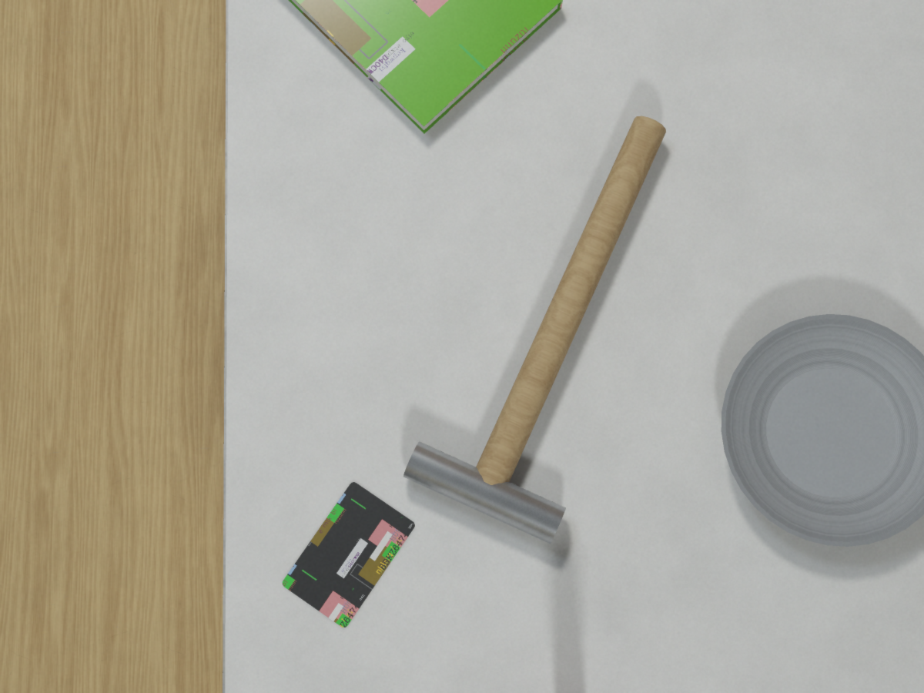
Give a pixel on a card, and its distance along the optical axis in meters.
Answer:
[348, 554], 0.968 meters

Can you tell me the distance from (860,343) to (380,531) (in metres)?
0.36

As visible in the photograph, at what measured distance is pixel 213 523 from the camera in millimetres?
1698

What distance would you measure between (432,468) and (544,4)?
35.2 centimetres

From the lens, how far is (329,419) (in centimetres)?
98.8

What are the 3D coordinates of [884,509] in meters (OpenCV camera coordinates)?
(0.288, 0.111, 0.963)

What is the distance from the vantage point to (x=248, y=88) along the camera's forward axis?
1038 mm

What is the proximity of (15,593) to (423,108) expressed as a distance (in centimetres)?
95.3

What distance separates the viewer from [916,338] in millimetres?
1002

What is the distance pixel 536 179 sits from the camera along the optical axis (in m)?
1.02

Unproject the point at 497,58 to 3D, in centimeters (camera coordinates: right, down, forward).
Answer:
(2.6, -20.9, 102.7)

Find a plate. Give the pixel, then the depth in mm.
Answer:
(829,430), 984 mm

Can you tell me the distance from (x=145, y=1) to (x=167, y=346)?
459mm

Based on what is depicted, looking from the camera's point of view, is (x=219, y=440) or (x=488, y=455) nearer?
(x=488, y=455)

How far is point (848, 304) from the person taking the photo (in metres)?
1.01

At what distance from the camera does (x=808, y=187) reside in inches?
40.33

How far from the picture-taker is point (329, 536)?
0.97 metres

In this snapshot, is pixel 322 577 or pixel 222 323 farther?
pixel 222 323

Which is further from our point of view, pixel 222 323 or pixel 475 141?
pixel 222 323
